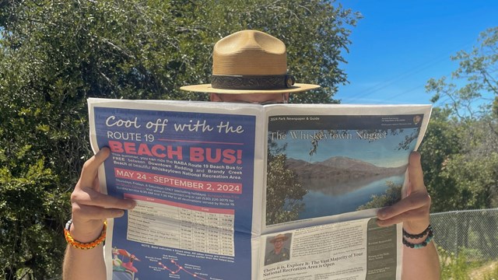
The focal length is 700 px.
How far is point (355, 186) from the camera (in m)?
1.26
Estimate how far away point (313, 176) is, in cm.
122.7
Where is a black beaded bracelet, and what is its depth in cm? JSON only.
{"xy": [417, 235], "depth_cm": 135.6}
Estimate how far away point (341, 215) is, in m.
1.26
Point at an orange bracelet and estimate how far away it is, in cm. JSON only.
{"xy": [82, 244], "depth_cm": 128.6}
